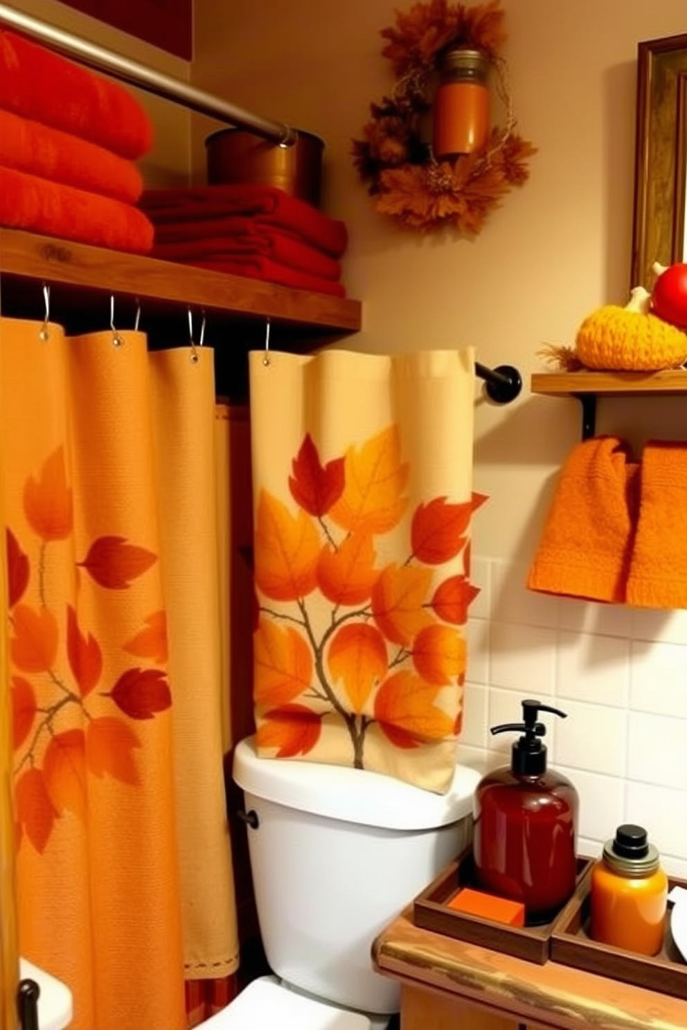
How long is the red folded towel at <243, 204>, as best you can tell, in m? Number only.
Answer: 0.31
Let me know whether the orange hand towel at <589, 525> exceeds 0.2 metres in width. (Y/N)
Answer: N.
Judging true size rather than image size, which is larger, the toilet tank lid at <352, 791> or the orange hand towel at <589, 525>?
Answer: toilet tank lid
